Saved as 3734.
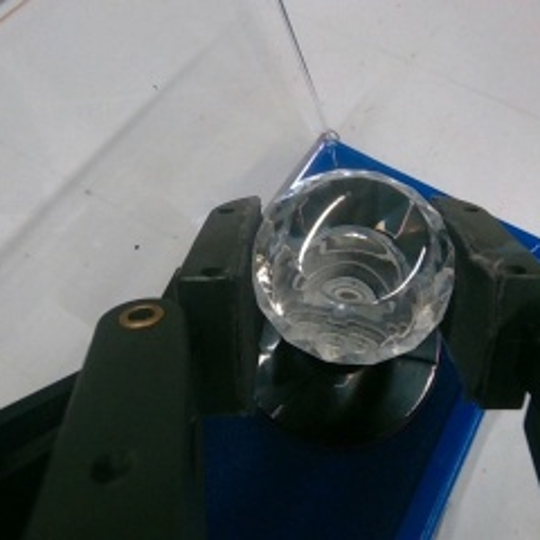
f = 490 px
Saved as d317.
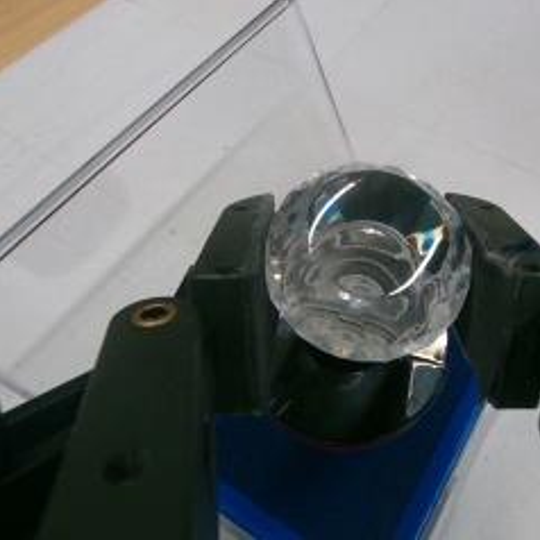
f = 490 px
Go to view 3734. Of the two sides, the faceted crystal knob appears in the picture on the right.
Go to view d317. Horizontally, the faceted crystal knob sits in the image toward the right.
